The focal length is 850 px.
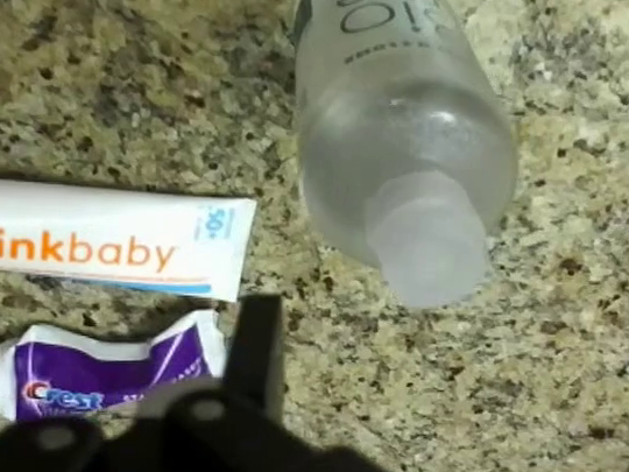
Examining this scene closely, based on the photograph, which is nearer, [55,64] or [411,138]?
[411,138]

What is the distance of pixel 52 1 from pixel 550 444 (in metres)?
0.332

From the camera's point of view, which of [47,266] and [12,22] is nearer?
[12,22]

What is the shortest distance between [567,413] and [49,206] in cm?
28.0

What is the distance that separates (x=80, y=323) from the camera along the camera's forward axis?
1.324 ft

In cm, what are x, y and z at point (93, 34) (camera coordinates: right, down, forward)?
(-8.2, -7.6, 32.5)

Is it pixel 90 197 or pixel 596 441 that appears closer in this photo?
pixel 90 197

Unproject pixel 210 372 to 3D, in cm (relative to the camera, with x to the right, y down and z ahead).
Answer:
(-4.8, 6.3, 39.9)

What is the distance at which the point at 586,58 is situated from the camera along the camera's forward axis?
1.095 feet

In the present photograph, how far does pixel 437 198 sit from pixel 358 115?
0.034 m

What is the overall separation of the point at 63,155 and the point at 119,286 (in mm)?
61

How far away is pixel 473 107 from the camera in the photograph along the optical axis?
21.0cm

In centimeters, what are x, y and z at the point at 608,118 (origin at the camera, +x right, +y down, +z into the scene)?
(12.2, -4.9, 34.8)

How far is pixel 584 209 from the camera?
1.226 ft

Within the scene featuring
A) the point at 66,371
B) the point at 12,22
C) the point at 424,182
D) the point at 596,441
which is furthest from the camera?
the point at 596,441

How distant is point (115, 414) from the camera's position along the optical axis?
1.292 ft

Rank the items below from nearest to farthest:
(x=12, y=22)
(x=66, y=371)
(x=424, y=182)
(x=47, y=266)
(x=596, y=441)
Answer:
(x=424, y=182) < (x=12, y=22) < (x=47, y=266) < (x=66, y=371) < (x=596, y=441)

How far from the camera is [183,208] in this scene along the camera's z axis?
14.01 inches

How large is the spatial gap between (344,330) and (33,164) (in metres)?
0.159

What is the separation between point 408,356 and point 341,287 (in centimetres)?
5.5

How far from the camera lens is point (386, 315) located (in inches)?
16.00

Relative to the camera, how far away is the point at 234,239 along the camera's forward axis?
0.368 meters

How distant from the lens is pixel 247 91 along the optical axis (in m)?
0.339
